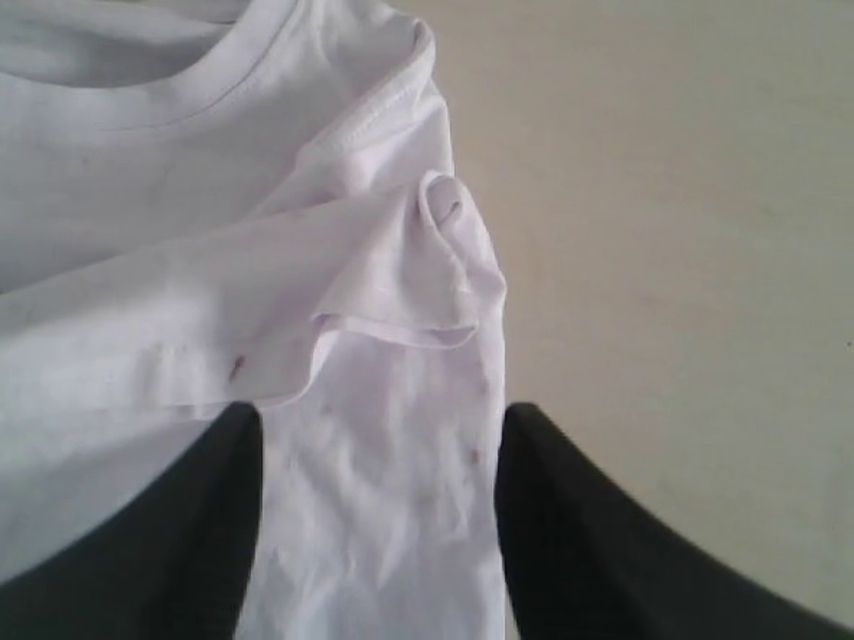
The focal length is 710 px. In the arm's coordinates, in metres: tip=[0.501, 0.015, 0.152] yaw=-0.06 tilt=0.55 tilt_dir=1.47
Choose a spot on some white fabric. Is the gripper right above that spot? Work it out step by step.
White fabric: pixel (192, 182)
Where the gripper would land: (369, 427)
Gap right in the picture ≈ -0.064 m
Gap up in the picture ≈ 0.082 m
Picture right, in the arm's axes = (cos(yaw), sin(yaw)) = (cos(-0.06), sin(-0.06)) = (0.998, -0.060)
Picture up, in the arm's axes = (-sin(yaw), cos(yaw)) = (0.060, 0.998)
Move = gap right * picture right + gap up * picture up = -0.064 * (0.998, -0.060) + 0.082 * (0.060, 0.998) = (-0.059, 0.086) m
Target = tip + move = (0.501, 0.015) + (-0.059, 0.086) = (0.442, 0.101) m
Length of the move = sqrt((-0.059)^2 + 0.086^2) = 0.104 m
Lined up (within 0.02 m)? 0.104 >= 0.02, so no
